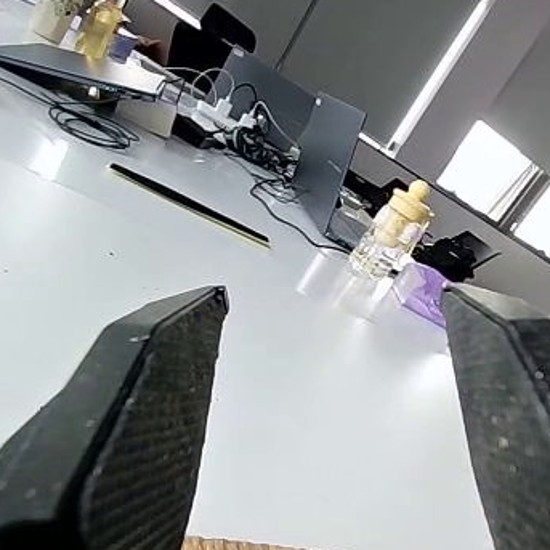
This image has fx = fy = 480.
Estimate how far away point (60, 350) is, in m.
0.270
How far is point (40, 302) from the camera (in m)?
0.294
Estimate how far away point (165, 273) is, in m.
0.419
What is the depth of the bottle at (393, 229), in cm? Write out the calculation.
Actual span ≈ 8.1 cm
Edge pixels: (375, 217), (415, 243)
Span in pixels = √((415 - 375)² + (243 - 217)²) = 48 px
Distance = focal length · actual span / span in pixels = 480 · 8.1 / 48 = 81.0 cm
